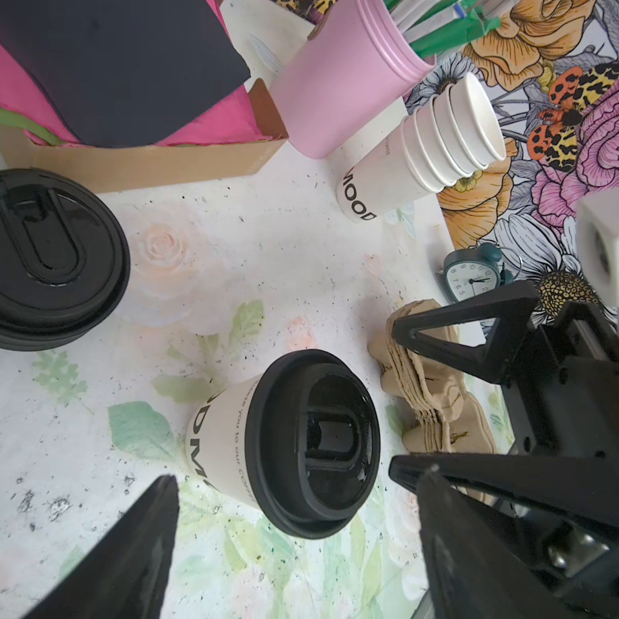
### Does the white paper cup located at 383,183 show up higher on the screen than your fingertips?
Yes

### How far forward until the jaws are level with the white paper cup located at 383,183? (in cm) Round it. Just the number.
35

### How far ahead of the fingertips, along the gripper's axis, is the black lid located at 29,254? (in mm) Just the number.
96

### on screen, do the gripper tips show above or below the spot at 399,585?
Above

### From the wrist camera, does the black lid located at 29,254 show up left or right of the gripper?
left

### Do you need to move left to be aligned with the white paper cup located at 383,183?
No

